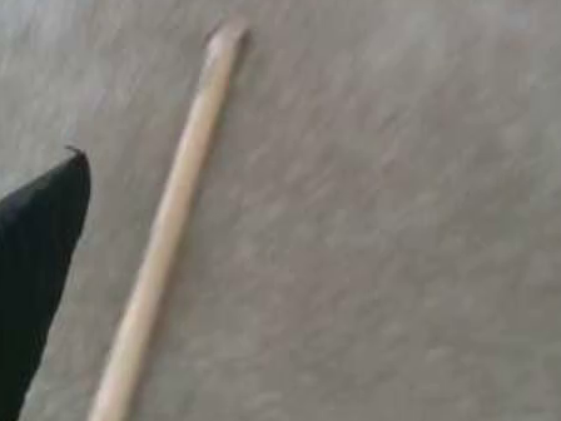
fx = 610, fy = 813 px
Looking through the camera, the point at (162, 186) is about 34.0 cm away.
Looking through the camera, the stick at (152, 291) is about 30.6 cm away.
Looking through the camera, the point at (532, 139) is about 33.2 cm away.
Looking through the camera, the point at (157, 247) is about 31.6 cm away.
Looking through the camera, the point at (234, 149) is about 34.7 cm away.
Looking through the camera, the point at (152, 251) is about 31.5 cm away.
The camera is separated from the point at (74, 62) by 38.6 cm.
